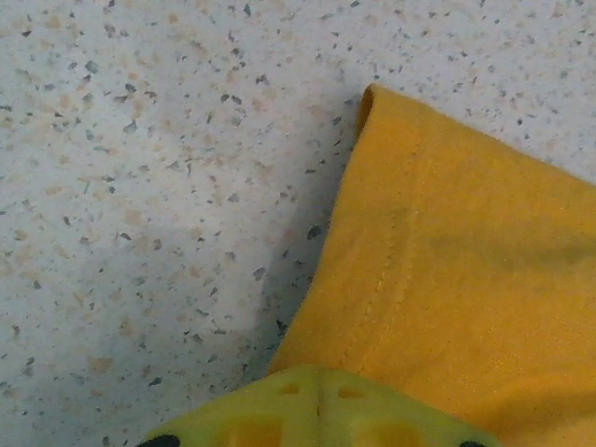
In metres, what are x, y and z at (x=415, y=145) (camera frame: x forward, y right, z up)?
(0.122, 0.032, 0.021)

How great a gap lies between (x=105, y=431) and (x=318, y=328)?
5.5 centimetres

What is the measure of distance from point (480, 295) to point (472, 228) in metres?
0.019

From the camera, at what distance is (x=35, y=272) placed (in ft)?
0.336

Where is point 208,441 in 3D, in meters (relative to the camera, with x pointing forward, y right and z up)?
(0.064, -0.013, -0.031)

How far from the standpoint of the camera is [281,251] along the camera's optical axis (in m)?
0.120

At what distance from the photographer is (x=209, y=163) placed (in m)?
0.116

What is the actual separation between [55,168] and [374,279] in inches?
3.19

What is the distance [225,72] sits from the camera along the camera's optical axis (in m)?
0.120

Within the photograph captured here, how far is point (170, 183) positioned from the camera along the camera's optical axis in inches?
4.45

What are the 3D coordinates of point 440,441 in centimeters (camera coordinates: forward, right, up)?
(6.1, 2.0, -3.1)

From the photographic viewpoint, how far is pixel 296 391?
0.078m

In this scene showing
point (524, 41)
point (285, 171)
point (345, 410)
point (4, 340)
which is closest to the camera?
point (345, 410)

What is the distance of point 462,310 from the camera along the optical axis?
0.398 ft

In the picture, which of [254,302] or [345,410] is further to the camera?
[254,302]

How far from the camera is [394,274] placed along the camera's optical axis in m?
0.114

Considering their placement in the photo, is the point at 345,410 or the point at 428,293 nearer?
the point at 345,410

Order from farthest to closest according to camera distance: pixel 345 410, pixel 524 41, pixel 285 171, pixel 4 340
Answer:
pixel 524 41
pixel 285 171
pixel 4 340
pixel 345 410

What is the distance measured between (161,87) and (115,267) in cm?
4.6

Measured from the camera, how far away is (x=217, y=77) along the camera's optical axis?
11.9cm

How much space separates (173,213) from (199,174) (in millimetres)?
12

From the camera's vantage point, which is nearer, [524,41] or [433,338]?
[433,338]

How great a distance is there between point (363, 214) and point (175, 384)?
6.3 cm
